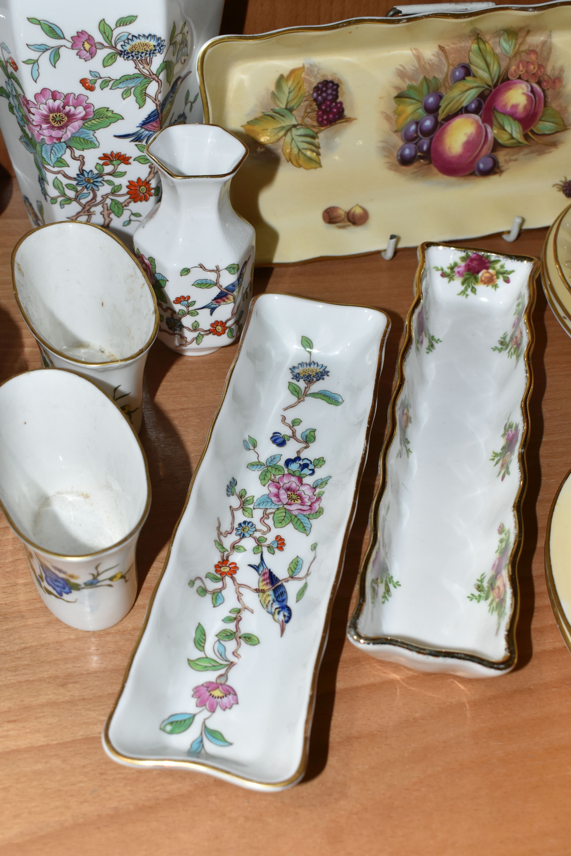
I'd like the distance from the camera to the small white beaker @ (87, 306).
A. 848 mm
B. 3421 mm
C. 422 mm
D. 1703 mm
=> C.
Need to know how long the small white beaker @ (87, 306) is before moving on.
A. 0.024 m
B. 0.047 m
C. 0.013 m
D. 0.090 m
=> D.
